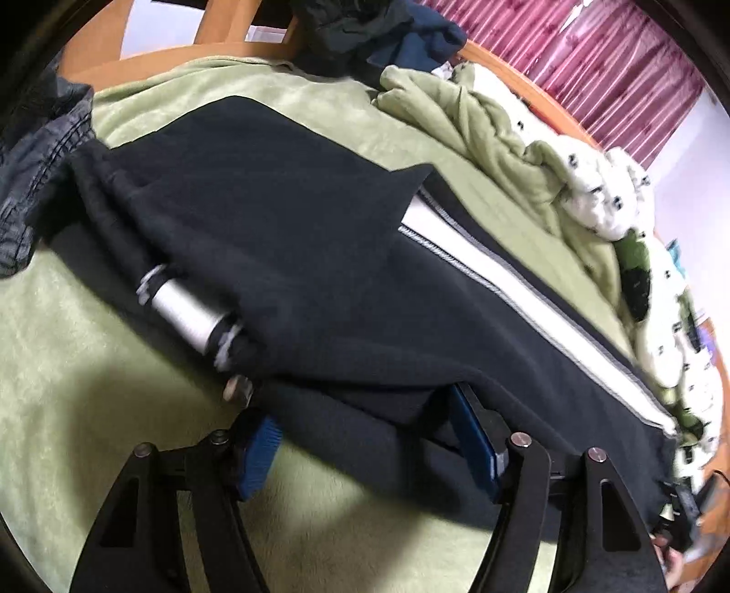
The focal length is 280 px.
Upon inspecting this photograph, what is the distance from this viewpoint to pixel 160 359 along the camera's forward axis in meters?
0.094

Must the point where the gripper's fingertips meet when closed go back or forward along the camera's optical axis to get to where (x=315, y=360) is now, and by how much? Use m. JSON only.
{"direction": "back", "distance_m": 0.025}

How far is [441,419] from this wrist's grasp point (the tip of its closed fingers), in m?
0.038

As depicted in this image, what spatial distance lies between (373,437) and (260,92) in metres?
0.403

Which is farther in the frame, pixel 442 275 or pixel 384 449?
pixel 442 275

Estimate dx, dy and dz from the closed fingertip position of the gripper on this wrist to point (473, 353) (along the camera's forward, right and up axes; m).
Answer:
(0.034, 0.064, 0.008)

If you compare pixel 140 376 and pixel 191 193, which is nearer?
pixel 140 376

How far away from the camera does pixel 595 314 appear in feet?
1.224

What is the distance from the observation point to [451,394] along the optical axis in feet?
0.364

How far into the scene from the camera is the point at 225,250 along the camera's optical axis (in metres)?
0.109

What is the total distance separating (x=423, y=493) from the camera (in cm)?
10.9

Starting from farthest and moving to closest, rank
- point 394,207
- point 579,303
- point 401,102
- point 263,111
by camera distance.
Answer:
point 401,102 → point 579,303 → point 263,111 → point 394,207

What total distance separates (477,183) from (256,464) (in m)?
0.446

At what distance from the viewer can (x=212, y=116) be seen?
165 millimetres

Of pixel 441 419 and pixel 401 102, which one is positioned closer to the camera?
pixel 441 419

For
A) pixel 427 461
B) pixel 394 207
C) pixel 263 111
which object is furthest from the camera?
pixel 263 111

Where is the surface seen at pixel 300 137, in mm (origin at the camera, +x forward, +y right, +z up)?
(192, -57, 140)

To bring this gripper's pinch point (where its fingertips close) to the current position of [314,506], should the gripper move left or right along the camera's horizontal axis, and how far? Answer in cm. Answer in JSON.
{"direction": "left", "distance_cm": 2.2}

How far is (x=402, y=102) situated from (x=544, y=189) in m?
0.299

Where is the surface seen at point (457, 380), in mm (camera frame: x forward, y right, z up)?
(113, 37, -30)

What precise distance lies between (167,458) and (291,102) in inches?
15.09

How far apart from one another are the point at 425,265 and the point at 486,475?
0.140 m

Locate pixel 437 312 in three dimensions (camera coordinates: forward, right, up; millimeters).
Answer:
(168, 41, -2)

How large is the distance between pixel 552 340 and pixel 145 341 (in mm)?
299

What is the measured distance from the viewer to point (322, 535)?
85mm

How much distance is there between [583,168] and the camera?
1.135 feet

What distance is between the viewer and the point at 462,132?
1.349ft
